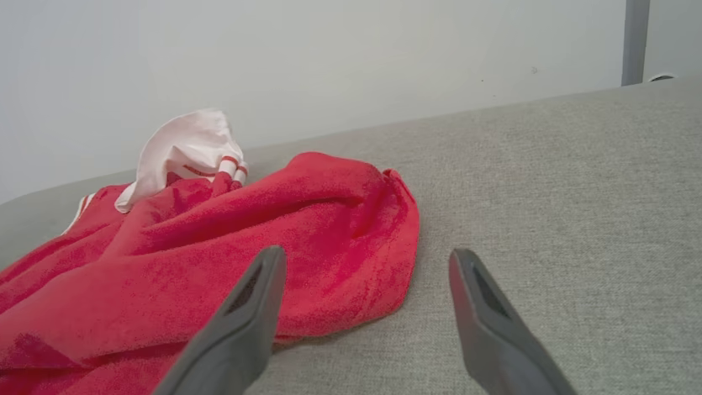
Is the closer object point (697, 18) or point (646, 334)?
point (646, 334)

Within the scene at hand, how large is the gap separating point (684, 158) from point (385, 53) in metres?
0.379

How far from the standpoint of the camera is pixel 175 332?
0.172m

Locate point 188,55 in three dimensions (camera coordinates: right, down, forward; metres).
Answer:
(-0.228, -0.199, 0.584)

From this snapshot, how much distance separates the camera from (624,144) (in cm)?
24.5

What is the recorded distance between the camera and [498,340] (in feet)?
0.259

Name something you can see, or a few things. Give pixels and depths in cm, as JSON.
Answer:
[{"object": "bunched red hem", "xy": [346, 222], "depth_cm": 21.8}]

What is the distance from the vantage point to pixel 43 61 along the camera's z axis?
0.633 meters

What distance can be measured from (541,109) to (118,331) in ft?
1.040

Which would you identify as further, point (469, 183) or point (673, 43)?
point (673, 43)

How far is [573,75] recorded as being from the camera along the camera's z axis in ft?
1.646

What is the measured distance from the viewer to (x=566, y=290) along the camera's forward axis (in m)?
0.174

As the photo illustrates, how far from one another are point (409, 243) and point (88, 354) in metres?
0.148

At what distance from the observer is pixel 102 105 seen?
65.7 centimetres

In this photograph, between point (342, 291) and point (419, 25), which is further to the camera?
point (419, 25)

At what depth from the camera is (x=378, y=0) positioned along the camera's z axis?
0.498 meters

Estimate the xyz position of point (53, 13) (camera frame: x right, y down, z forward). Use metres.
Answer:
(-0.425, -0.263, 0.585)

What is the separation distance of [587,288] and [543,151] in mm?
113
